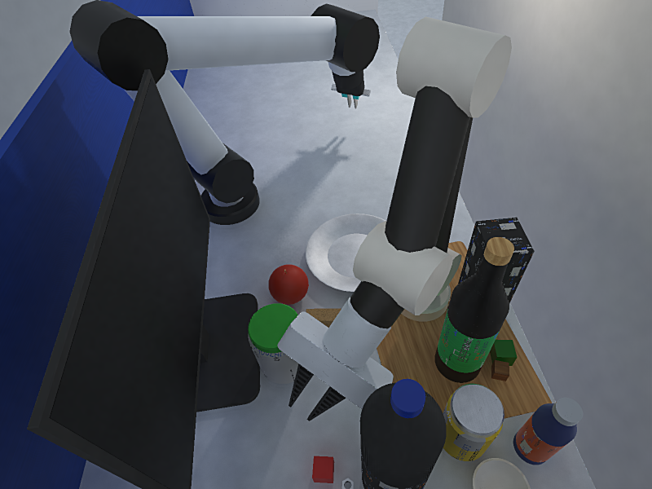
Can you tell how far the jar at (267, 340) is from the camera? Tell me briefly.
Depth: 62.4 cm.
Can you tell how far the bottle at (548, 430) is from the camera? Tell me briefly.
Depth: 52.2 cm.
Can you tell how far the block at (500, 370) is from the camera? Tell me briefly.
Depth: 67.1 cm.
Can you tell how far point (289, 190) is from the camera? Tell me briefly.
Depth: 103.2 cm.
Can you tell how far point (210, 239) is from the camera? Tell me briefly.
Depth: 94.2 cm.
